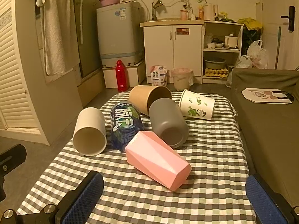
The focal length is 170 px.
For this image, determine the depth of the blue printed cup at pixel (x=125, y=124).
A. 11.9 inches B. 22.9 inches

A. 11.9 inches

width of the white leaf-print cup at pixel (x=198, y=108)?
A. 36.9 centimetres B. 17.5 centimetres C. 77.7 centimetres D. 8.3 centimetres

D. 8.3 centimetres

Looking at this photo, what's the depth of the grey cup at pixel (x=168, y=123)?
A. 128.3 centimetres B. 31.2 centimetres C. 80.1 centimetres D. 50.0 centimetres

B. 31.2 centimetres

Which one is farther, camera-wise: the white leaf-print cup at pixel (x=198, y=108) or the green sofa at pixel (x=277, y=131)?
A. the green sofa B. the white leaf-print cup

A. the green sofa

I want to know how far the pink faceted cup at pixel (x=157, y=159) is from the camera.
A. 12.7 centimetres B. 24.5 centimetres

B. 24.5 centimetres

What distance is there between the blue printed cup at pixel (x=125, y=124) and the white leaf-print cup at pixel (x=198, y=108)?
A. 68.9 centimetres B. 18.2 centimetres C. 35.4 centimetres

B. 18.2 centimetres

